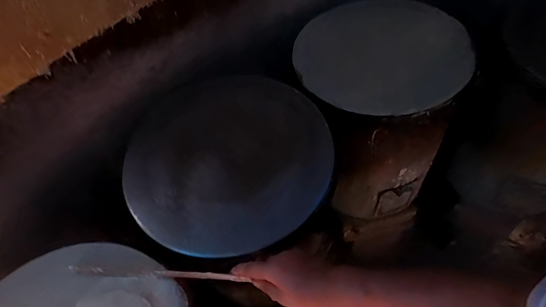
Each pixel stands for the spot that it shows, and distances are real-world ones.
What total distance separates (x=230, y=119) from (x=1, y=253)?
1.784 feet

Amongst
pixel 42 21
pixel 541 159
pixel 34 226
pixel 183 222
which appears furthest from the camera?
pixel 42 21

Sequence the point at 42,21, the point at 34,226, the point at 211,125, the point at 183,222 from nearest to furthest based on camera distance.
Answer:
the point at 183,222
the point at 211,125
the point at 34,226
the point at 42,21

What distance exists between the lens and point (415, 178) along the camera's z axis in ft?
2.934

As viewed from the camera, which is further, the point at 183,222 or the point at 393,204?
the point at 393,204

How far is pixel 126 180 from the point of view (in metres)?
0.589

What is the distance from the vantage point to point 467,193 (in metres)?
1.067

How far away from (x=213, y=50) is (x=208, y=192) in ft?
1.675

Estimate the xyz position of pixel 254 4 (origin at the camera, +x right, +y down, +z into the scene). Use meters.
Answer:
(-0.048, -0.393, 0.886)

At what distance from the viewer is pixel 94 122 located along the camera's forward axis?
0.729m

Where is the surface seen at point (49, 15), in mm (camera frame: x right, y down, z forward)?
(-765, -472, 1147)

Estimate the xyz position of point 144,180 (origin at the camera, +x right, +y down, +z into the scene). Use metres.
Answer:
(-0.226, 0.047, 0.589)

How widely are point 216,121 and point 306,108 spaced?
0.174 metres

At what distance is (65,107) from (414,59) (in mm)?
866

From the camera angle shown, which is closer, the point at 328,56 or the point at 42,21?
the point at 328,56

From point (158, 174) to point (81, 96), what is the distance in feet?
0.823

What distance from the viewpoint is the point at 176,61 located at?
2.739 feet

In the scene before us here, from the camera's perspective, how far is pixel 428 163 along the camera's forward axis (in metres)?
0.835

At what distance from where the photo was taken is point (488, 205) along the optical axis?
1.069 m

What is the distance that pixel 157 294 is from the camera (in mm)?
478

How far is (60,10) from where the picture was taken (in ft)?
3.728

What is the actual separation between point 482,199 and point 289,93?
78.4cm
